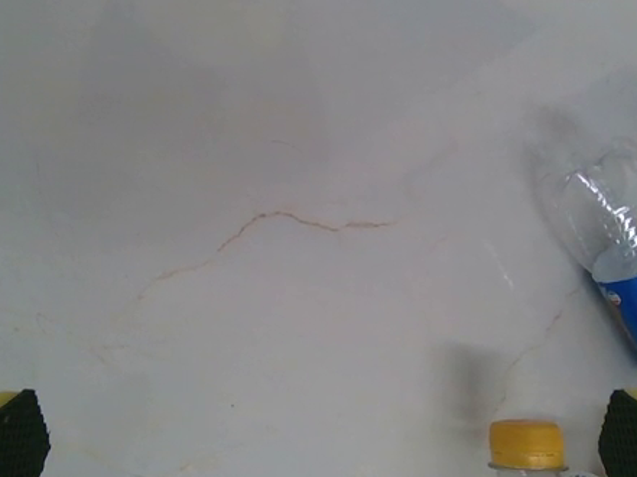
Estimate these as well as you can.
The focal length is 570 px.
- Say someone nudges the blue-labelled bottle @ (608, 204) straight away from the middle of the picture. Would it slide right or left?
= right
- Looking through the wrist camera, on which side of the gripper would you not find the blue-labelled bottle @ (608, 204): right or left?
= left
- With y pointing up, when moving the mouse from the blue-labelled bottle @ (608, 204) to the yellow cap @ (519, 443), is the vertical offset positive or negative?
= negative
